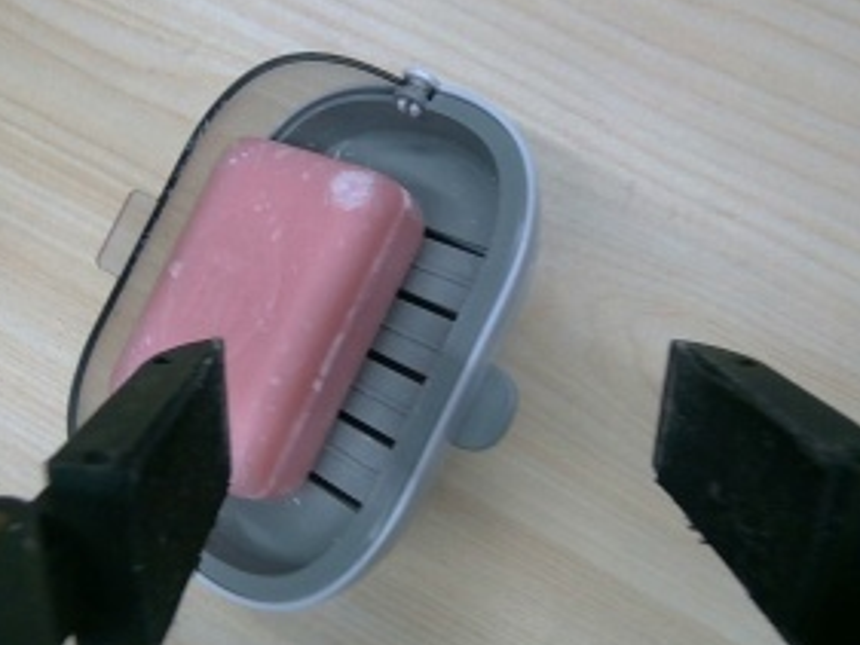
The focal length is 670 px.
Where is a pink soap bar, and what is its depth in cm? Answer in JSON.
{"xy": [298, 246], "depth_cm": 14.5}
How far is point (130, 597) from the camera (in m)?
0.07
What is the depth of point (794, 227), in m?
0.20
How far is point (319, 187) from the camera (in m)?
0.15
